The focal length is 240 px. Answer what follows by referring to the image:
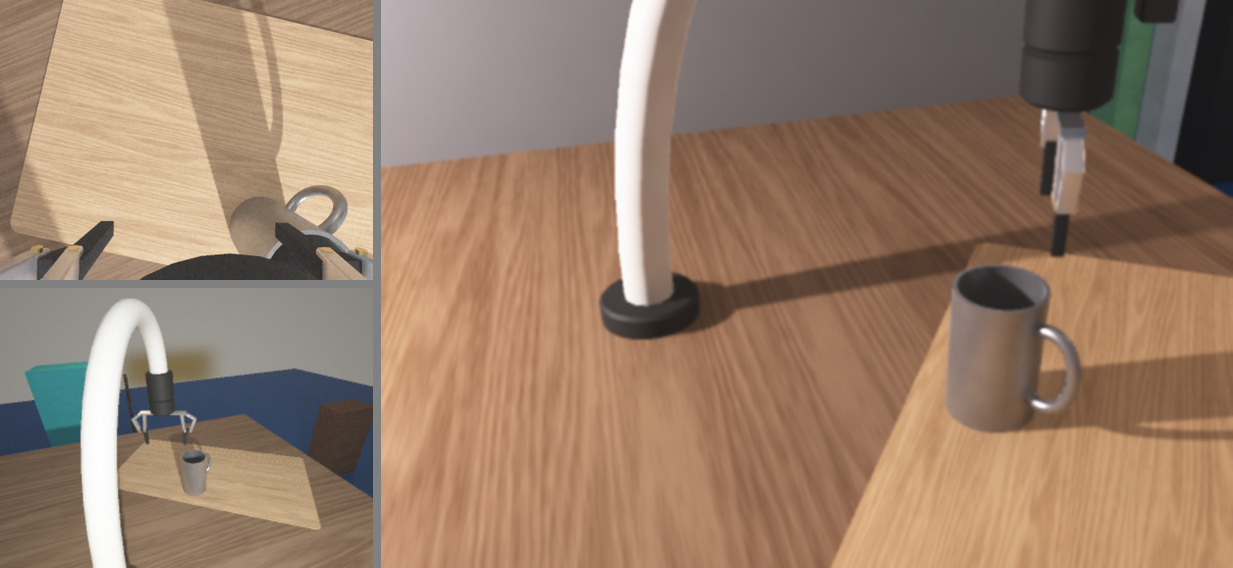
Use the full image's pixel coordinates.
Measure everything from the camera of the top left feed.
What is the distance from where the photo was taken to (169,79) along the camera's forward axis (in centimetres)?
26.8

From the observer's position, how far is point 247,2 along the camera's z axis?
273mm

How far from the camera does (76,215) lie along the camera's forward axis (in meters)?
0.26

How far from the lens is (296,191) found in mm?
270

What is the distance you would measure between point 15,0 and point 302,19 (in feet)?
1.05

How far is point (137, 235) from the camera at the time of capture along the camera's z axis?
26.4 cm

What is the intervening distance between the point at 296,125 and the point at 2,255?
13.87 inches

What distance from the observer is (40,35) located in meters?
0.27

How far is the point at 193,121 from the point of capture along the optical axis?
26.8 cm

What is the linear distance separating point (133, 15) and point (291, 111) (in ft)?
0.67

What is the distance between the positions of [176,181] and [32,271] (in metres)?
0.18

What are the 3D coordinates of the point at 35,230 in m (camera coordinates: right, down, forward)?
(-0.163, 0.098, 0.262)

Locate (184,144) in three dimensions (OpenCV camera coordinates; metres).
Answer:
(-0.003, 0.005, 0.267)

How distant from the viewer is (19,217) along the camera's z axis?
0.26 metres

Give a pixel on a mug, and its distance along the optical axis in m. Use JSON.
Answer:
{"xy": [263, 217], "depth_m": 0.207}
